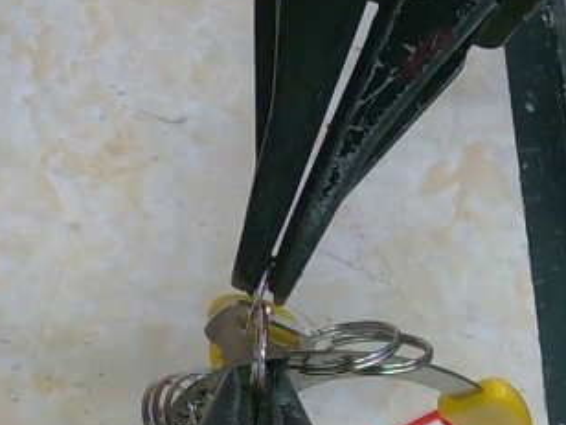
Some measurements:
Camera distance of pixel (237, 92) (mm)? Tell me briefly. Measured from the camera, pixel (237, 92) is 410 millimetres away.
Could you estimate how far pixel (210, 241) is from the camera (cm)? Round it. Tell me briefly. The camera is separated from pixel (210, 241) by 34 centimetres.
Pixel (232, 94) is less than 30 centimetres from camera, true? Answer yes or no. No.
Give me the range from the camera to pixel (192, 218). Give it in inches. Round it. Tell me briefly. The camera is separated from pixel (192, 218) by 14 inches.
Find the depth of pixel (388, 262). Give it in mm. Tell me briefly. In camera coordinates, pixel (388, 262) has a depth of 337 millimetres.
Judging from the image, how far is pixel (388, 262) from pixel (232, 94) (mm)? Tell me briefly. As the crow flies, pixel (388, 262) to pixel (232, 94) is 137 millimetres.
